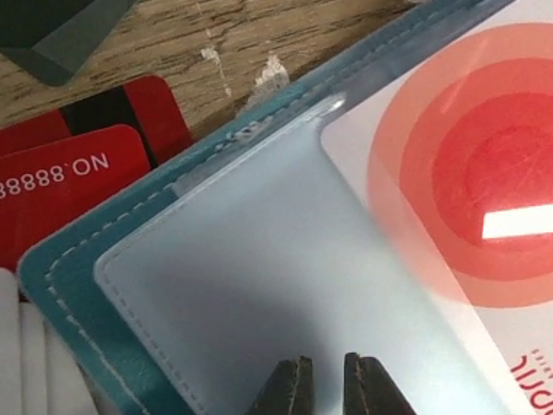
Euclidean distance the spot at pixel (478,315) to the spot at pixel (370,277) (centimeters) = 2.3
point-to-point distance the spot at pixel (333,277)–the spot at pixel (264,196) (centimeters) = 2.0
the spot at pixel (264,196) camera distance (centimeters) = 10.0
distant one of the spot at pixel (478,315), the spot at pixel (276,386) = spot at pixel (478,315)
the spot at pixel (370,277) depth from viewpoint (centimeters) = 10.5
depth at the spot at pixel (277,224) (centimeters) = 10.1
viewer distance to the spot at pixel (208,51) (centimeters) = 10.3
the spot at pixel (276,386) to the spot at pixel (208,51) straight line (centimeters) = 5.9
